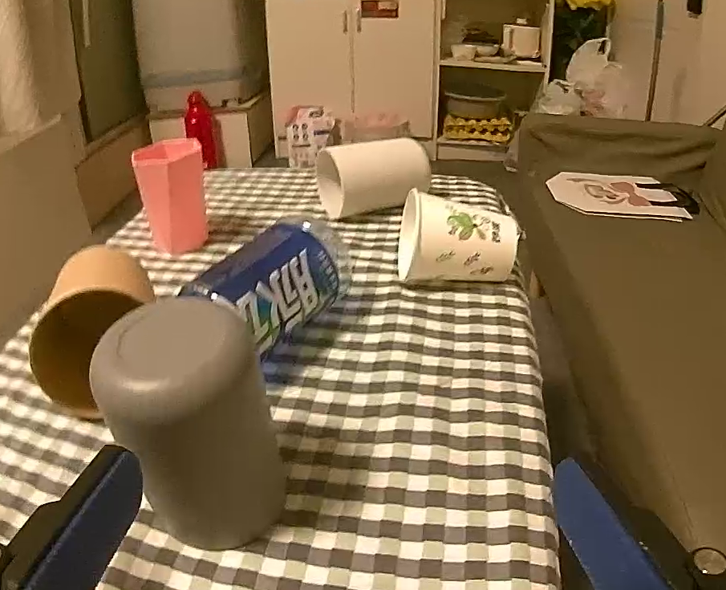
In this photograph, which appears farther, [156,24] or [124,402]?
[156,24]

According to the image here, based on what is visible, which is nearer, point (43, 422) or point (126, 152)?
point (43, 422)

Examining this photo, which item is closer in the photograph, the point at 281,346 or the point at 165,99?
the point at 281,346

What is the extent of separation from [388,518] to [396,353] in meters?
0.120

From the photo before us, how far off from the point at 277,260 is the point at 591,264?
0.676m

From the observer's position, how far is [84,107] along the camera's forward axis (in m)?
1.545

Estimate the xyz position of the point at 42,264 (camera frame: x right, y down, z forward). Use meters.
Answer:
(-1.025, -0.105, 1.342)

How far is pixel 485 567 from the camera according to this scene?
0.632 feet

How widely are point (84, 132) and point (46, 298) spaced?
69.5 centimetres

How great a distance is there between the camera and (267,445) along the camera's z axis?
7.79 inches

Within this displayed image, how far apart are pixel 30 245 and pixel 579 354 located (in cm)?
150.5

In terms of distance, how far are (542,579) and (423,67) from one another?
2.013m

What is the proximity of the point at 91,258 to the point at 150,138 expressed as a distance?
80.17 inches

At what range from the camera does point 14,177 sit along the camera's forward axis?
1176 millimetres

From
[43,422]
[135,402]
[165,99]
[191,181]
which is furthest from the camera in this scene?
[165,99]

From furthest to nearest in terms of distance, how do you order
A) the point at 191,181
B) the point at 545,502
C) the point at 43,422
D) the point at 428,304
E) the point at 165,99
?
1. the point at 165,99
2. the point at 191,181
3. the point at 428,304
4. the point at 43,422
5. the point at 545,502

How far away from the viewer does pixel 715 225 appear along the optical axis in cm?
93.8

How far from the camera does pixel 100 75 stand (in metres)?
1.610

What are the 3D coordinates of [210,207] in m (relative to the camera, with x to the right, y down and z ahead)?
(-0.168, -0.098, 0.522)

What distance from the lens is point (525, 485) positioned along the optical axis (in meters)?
0.231

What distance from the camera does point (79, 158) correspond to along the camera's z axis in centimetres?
154.0

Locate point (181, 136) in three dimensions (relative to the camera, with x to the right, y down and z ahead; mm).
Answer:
(-791, -703, 1986)

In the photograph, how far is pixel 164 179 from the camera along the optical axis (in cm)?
39.0
